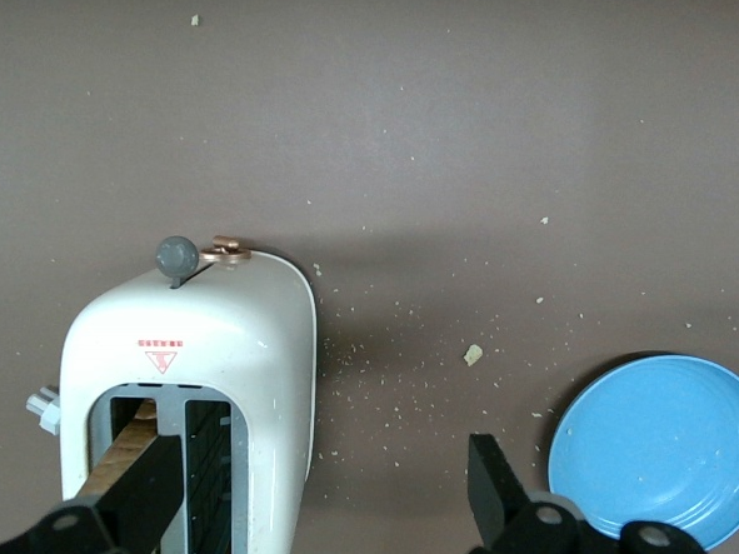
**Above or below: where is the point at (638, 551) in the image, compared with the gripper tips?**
below

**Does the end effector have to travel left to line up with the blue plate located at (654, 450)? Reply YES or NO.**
NO

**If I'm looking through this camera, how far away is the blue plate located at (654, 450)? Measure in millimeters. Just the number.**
441

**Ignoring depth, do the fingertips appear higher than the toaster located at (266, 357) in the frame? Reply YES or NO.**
NO

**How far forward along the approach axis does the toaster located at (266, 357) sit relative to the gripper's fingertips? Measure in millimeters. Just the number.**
100

